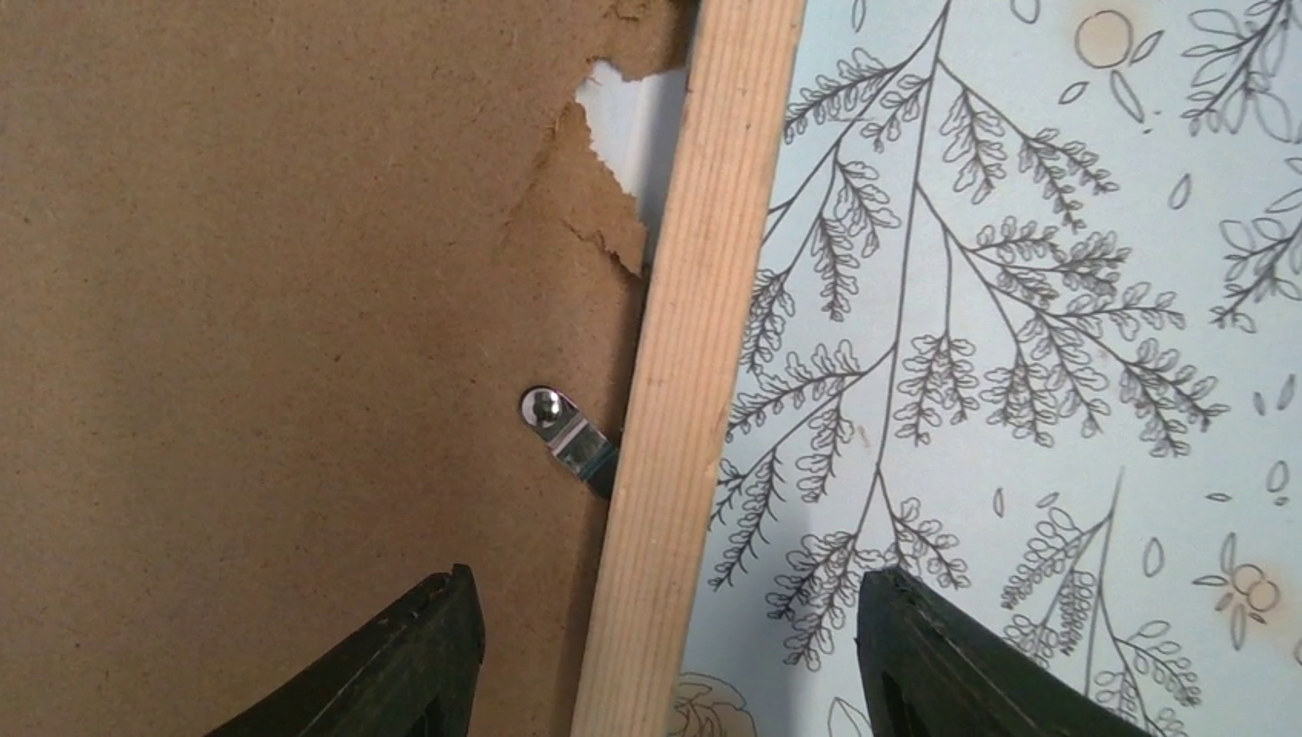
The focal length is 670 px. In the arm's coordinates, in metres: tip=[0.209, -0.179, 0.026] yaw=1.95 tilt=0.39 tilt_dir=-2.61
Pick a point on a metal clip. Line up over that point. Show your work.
Metal clip: at (571, 436)
Where the gripper would land: (667, 600)
Gap right in the image ≈ -0.016 m
Gap up in the image ≈ 0.022 m
Image right, in the arm's axes = (cos(yaw), sin(yaw)) = (cos(1.95), sin(1.95)) = (-0.370, 0.929)
Image up, in the arm's axes = (-sin(yaw), cos(yaw)) = (-0.929, -0.370)
Move = gap right × image right + gap up × image up = -0.016 × (-0.370, 0.929) + 0.022 × (-0.929, -0.370) = (-0.015, -0.023) m
Goal = tip + move = (0.209, -0.179) + (-0.015, -0.023) = (0.194, -0.202) m
Length of the move = √((-0.015)² + (-0.023)²) = 0.027 m
Lined up before moving (within 0.02 m)? 0.027 ≥ 0.02, so no
